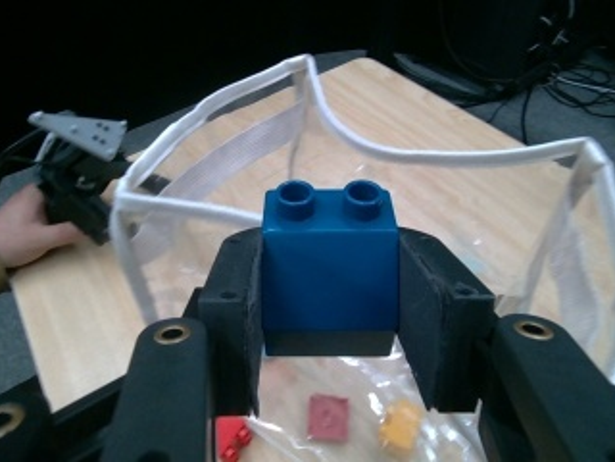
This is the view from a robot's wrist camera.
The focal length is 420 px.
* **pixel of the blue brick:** 329,262
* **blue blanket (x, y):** No blue blanket in this image
